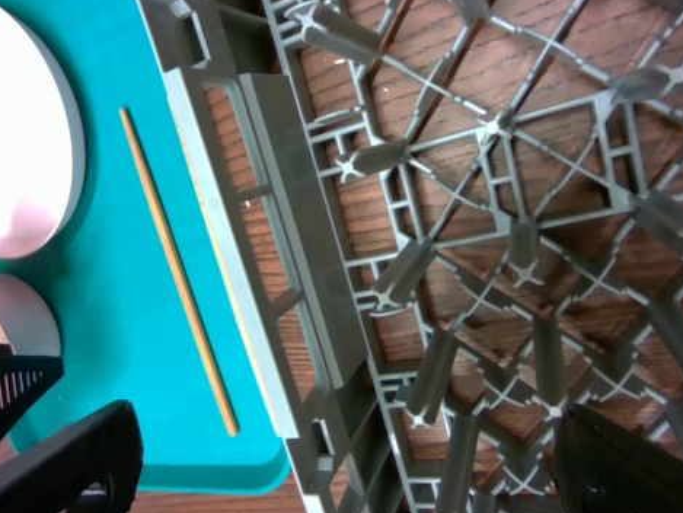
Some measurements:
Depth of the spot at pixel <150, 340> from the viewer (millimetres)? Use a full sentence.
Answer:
Along the camera's viewing axis, the spot at pixel <150, 340> is 359 mm out.
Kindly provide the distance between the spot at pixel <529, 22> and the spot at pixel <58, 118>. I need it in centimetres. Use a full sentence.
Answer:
Going straight from the spot at pixel <529, 22> to the spot at pixel <58, 118> covers 29.8 cm.
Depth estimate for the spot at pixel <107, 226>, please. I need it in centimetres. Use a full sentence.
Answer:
From where the picture was taken, the spot at pixel <107, 226> is about 34.4 cm away.
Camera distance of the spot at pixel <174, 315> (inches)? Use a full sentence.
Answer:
From the viewpoint of this photo, the spot at pixel <174, 315> is 13.5 in away.
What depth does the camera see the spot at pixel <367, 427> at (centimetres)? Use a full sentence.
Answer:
The depth of the spot at pixel <367, 427> is 27.1 cm.
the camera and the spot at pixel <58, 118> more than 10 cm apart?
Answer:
yes
